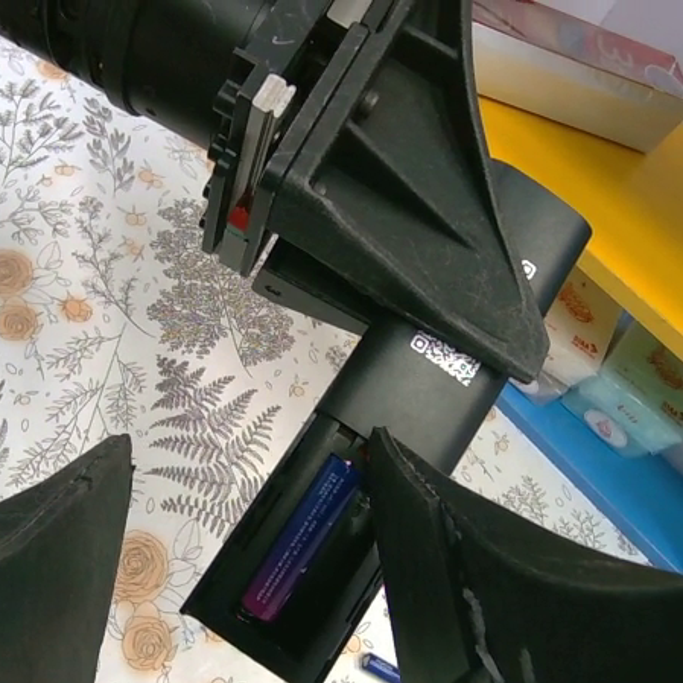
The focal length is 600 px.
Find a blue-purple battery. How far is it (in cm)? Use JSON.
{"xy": [333, 487], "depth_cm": 14.5}
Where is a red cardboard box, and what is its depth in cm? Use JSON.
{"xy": [546, 61], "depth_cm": 36.1}
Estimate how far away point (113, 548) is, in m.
0.129
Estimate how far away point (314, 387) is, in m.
0.422
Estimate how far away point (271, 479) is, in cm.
15.3
